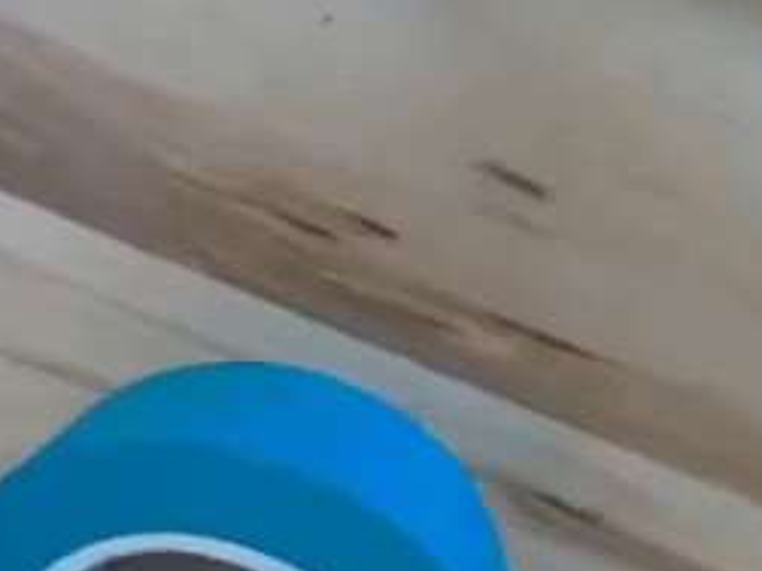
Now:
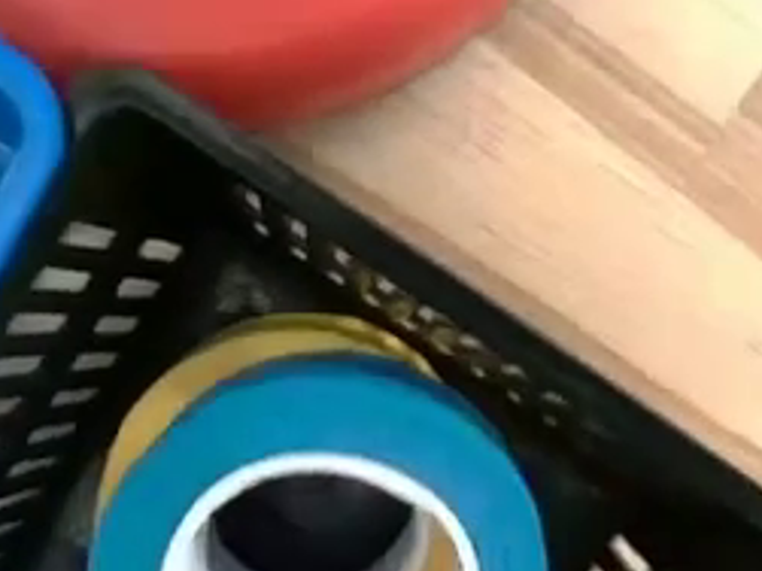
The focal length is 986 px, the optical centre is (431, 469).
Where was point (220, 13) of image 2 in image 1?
out of view
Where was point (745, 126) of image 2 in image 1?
out of view
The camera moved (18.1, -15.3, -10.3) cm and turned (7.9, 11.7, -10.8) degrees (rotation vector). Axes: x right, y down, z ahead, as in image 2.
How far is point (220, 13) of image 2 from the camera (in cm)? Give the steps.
Match in image 1: out of view, so can't triangulate
Depth by eye ~ 13.2 cm
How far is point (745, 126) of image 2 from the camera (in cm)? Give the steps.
Match in image 1: out of view, so can't triangulate
Depth by eye ~ 16.2 cm
